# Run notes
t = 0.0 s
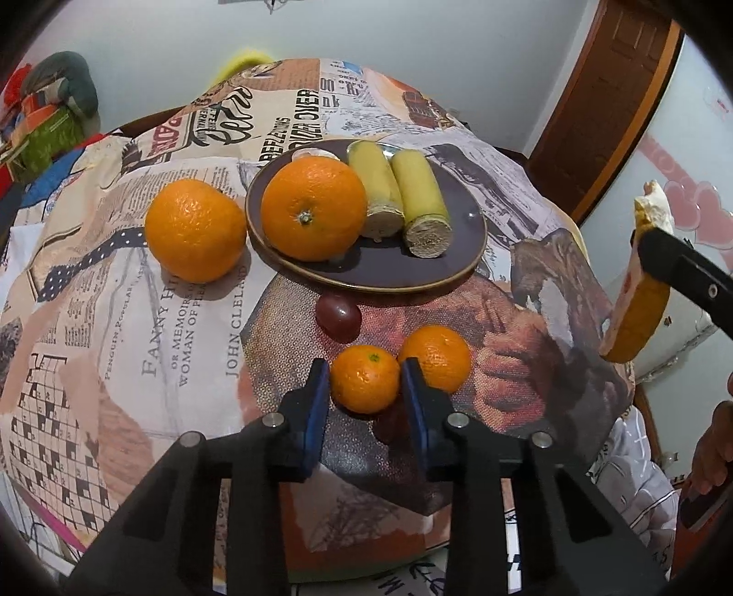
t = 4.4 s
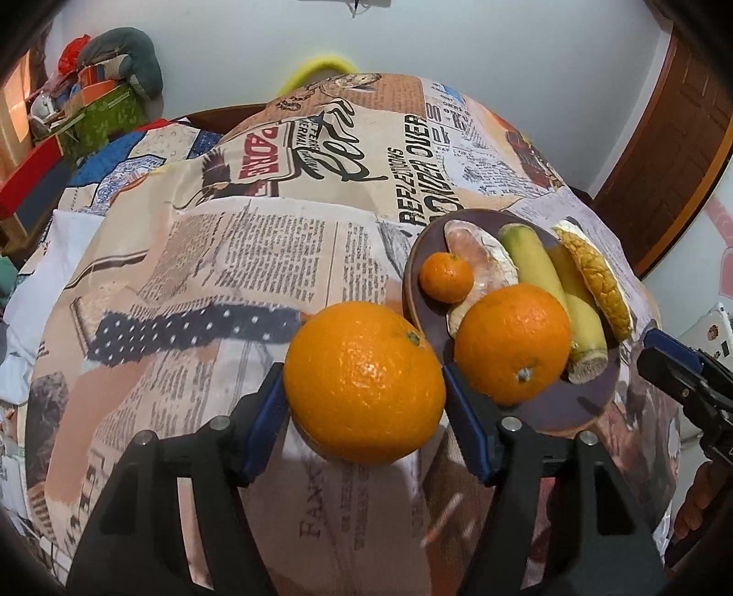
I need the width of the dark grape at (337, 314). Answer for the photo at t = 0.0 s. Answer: Around 1.0 inches across.
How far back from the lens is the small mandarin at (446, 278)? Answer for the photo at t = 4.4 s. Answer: Around 6.3 inches.
